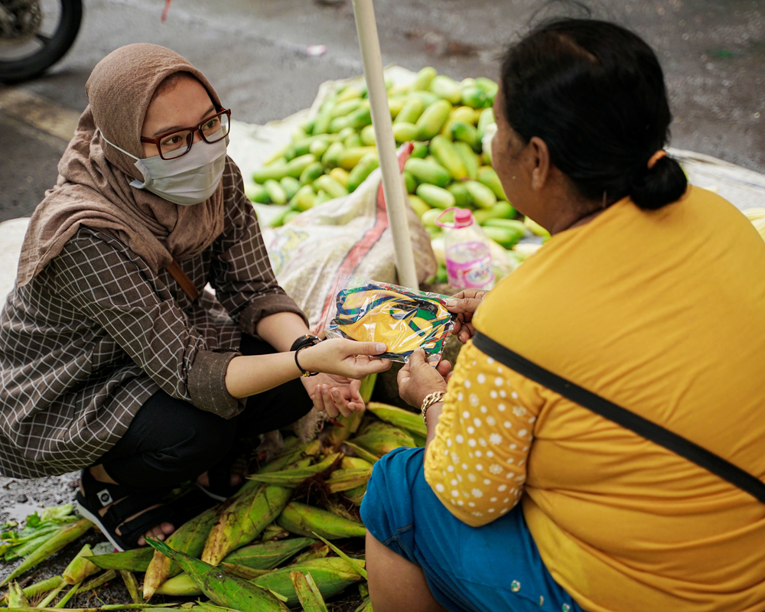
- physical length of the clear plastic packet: 0.6 ft
